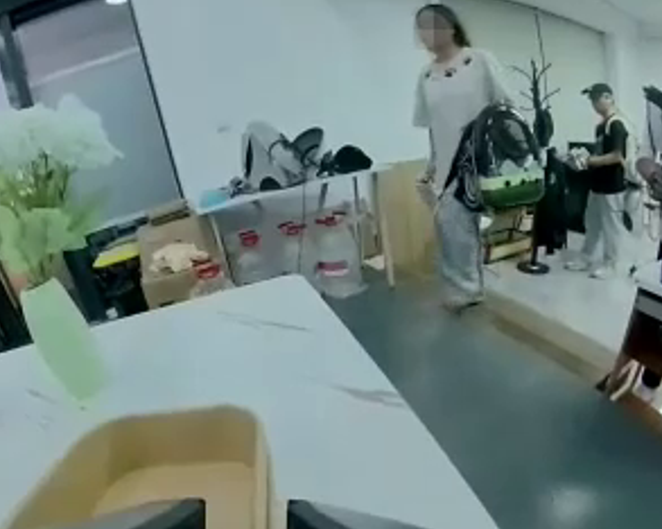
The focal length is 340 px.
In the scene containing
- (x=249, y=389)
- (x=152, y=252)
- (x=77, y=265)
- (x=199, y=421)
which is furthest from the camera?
(x=77, y=265)

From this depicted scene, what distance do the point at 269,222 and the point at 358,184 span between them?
747 mm

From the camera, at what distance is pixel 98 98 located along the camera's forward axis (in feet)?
6.87

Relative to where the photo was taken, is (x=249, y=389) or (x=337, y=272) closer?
(x=249, y=389)

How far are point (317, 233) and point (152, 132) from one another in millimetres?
1476

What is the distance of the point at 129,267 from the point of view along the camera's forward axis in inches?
79.28

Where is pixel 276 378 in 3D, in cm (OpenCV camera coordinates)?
(-4.5, 9.9, 28.6)

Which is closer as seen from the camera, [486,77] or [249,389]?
[249,389]

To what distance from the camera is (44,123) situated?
0.19 metres

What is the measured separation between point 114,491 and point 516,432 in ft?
4.34

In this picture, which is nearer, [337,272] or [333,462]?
[333,462]

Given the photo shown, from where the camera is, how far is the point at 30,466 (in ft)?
0.59

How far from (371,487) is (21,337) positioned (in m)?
3.19

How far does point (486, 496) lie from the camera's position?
2.780 feet

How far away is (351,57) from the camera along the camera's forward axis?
2.54 m

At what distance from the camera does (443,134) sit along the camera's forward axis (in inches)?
68.88

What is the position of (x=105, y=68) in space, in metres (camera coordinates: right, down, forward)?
(-1.530, -1.524, 2.066)

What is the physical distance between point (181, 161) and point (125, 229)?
0.73 meters

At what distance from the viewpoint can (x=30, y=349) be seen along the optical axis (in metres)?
0.39

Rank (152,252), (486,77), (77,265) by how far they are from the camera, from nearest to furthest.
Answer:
(486,77), (152,252), (77,265)

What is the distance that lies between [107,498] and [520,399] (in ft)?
4.94

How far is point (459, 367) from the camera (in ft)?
4.94

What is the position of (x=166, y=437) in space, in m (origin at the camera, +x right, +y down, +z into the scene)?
(-0.099, 0.106, 0.176)
